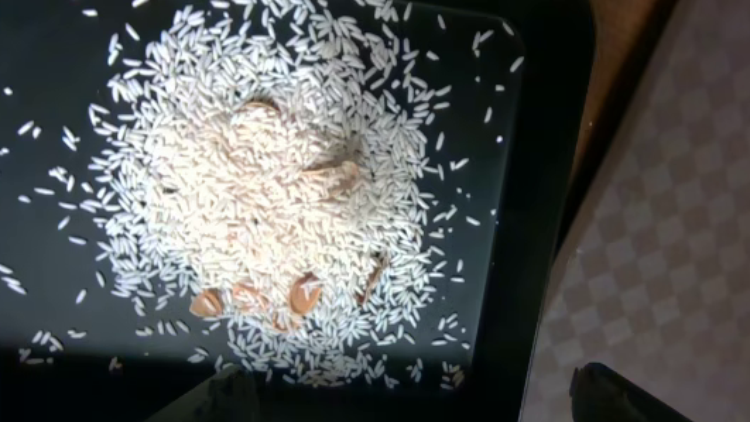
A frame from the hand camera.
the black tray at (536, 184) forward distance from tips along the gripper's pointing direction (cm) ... 9.3
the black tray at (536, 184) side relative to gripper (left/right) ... right
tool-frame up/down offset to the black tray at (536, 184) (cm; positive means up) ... 1.0
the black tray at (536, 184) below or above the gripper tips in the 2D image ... above
